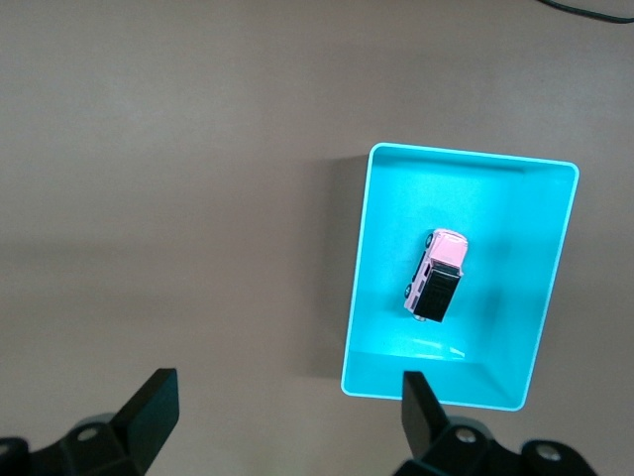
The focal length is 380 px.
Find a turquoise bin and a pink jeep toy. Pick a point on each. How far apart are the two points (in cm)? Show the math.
Turquoise bin: pixel (507, 202), depth ≈ 54.1 cm
Pink jeep toy: pixel (439, 272), depth ≈ 51.0 cm
Difference in the image plane ≈ 14.4 cm
Depth difference = 54.1 − 51.0 = 3.1 cm
Distance = √(difference in the image plane² + depth difference²) = √(14.4² + 3.1²) = 14.7 cm
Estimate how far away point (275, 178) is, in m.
0.542
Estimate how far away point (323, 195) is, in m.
0.546
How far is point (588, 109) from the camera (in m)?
0.515
